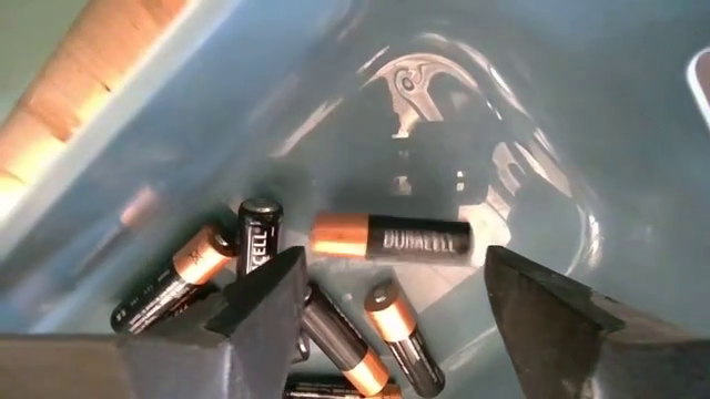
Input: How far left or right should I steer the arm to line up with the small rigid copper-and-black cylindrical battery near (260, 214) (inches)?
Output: left 1.6in
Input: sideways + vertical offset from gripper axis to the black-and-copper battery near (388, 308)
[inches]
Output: left 0.0in / down 0.8in
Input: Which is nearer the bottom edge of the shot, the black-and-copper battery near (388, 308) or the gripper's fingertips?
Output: the black-and-copper battery near (388, 308)
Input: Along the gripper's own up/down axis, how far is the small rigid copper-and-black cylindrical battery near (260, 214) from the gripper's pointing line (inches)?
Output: up 0.6in
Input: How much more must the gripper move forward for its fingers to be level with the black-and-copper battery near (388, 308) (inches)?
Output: 0.3in
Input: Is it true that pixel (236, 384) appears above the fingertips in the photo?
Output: no
